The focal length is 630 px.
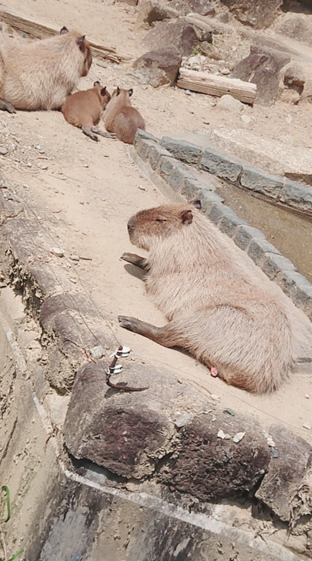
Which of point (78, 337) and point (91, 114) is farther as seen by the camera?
point (91, 114)

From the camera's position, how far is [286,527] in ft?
10.9

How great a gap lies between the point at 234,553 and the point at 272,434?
2.06 feet

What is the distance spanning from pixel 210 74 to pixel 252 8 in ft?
8.98

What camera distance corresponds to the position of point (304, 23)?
40.1 ft

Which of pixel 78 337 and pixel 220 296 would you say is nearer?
pixel 78 337

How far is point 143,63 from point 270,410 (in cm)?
729

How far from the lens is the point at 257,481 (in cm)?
330

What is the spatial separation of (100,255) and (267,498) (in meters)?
2.31

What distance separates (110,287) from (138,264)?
1.80 ft

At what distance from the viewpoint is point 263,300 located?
425 cm

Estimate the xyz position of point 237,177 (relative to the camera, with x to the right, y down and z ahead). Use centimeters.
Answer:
(94, -118, 728)

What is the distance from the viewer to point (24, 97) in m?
7.30

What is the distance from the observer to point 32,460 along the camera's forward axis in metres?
3.37

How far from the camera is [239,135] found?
805 cm

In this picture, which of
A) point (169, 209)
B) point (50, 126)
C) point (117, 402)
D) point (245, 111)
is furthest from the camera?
point (245, 111)

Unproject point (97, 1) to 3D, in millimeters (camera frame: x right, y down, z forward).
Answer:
(-1089, -5180, 11734)

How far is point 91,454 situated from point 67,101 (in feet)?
18.2

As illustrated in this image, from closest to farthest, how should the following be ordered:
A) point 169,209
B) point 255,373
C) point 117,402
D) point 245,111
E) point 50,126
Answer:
point 117,402, point 255,373, point 169,209, point 50,126, point 245,111

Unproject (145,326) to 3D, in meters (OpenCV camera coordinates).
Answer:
(-0.07, 0.29, 4.02)

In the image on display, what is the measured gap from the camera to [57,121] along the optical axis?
7500 millimetres

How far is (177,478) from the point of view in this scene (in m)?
3.21

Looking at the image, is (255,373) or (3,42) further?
(3,42)
